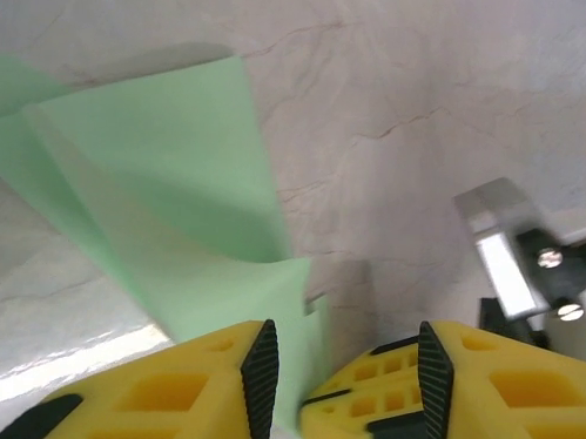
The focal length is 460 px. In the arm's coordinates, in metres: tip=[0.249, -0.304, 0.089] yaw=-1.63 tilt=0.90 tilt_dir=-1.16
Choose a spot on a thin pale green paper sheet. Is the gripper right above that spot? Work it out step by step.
Thin pale green paper sheet: pixel (176, 269)
Where the gripper would land: (169, 271)
Error right in the picture ≈ 0.002 m
Error up in the picture ≈ 0.000 m
Picture right, in the arm's axes = (cos(yaw), sin(yaw)) = (cos(-1.63), sin(-1.63)) = (-0.059, -0.998)
Picture up, in the arm's axes = (-sin(yaw), cos(yaw)) = (0.998, -0.059)
Move = error right * picture right + error up * picture up = 0.002 * (-0.059, -0.998) + 0.000 * (0.998, -0.059) = (0.000, -0.002) m
Goal = tip + move = (0.249, -0.304) + (0.000, -0.002) = (0.249, -0.306) m
Length of the move = sqrt(0.000^2 + (-0.002)^2) = 0.002 m
Lined up (within 0.02 m)? 0.002 < 0.02, so yes
